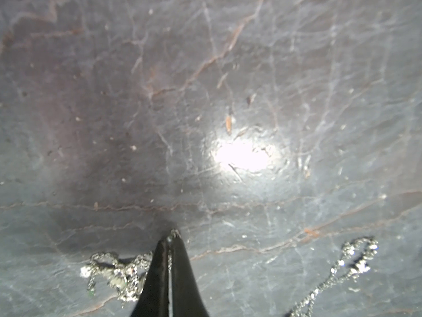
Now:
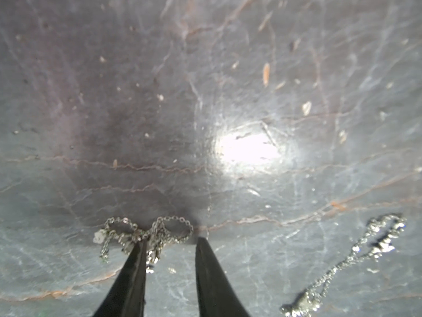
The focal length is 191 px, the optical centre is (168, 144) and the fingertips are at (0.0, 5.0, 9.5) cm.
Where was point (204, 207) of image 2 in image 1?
[184, 239]
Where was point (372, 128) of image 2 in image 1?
[333, 164]
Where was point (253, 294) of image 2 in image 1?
out of view
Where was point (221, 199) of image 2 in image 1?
[199, 232]
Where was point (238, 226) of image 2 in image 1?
[218, 255]
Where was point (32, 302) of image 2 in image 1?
out of view
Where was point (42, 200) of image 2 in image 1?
[29, 241]
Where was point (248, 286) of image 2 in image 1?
[234, 310]
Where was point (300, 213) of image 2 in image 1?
[276, 241]
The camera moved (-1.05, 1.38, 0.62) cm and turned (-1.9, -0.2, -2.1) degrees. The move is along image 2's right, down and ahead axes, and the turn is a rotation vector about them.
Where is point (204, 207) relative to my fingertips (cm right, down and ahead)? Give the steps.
Match in image 1: (184, 239)
Lens distortion: small
Without the rotation = (184, 239) rotated by (1.9, 0.2, 2.1) degrees = (181, 232)
Shift in y = 232 - 207 = 25 px
Pixels from centre = 232 - 144 = 88 px
Depth = (focal length * move down - pixels from centre * move ahead) / shift = (191 * 1.38 - 88 * 0.62) / 25 = (263.58 - 54.56) / 25 = 209.02 / 25 = 8.4 cm
Right of the camera: about 1.6 cm
Down from the camera: about 2.6 cm
From the fingertips = (right, down, depth) - fingertips = (1.6, 2.6, 8.4) - (0.0, 5.0, 9.5) = (1.6, -2.4, -1.1) cm
Between the fingers? no
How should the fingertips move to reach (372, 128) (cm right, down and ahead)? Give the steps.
Match in image 1: (333, 164)
Lens distortion: small
Without the rotation = (333, 164) rotated by (1.9, 0.2, 2.1) degrees = (333, 164)
Shift in x = 333 - 372 = -39 px
Pixels from centre = 333 - 168 = 165 px
Depth = (focal length * move right - pixels from centre * move ahead) / shift = (191 * (-1.05) - 165 * 0.62) / (-39) = (-200.55 - 102.3) / (-39) = -302.85 / (-39) = 7.8 cm
Right of the camera = (x - centre x) * depth / focal length = (372 - 168) * 7.8 / 191 = 8.3 cm
Down from the camera = (y - centre y) * depth / focal length = (128 - 144) * 7.8 / 191 = -0.7 cm
From the fingertips = (right, down, depth) - fingertips = (8.3, -0.7, 7.8) - (0.0, 5.0, 9.5) = (8.3, -5.7, -1.7) cm
Between the fingers? no
